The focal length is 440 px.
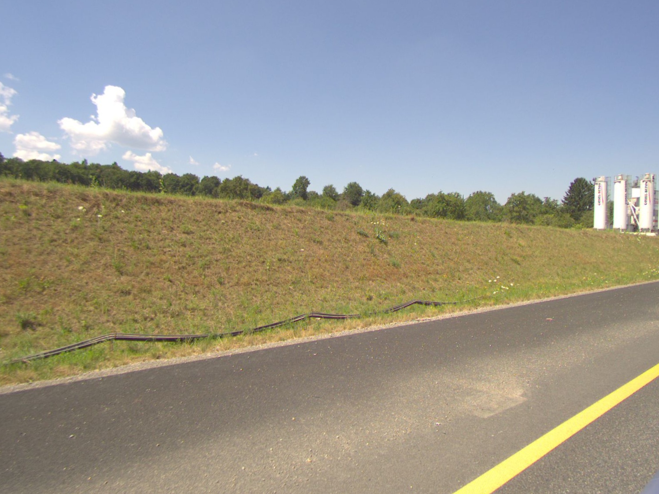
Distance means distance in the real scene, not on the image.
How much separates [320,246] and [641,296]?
33.6 feet

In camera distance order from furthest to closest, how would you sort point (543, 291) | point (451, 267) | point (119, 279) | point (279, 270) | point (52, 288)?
point (451, 267) > point (543, 291) > point (279, 270) > point (119, 279) > point (52, 288)

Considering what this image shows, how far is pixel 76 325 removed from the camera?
315 inches

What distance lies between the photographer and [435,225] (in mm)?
21002

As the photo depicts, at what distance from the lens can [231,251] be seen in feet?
39.9

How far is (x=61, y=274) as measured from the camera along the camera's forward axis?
29.4 ft

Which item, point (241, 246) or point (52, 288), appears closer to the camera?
point (52, 288)

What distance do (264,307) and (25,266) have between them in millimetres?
4970

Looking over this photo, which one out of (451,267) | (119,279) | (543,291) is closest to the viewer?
(119,279)

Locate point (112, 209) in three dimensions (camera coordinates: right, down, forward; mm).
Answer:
(-5715, -939, 11481)

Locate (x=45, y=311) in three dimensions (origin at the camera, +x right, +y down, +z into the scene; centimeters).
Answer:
(-524, 114, 805)

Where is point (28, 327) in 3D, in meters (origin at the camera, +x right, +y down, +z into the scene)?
(-5.25, 1.35, 7.63)

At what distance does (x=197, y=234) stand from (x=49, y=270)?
3.95m

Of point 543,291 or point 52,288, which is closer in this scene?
point 52,288

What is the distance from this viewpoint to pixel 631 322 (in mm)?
8804

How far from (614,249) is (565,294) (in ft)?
74.6

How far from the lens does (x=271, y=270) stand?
12.2 m

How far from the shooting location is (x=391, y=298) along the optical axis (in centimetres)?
1315

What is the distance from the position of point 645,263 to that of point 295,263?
32.0 meters

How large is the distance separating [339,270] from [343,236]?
2509 mm

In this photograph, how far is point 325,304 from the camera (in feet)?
37.5

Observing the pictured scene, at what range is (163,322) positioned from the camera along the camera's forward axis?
8.79 metres

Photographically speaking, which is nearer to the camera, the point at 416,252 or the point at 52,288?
the point at 52,288
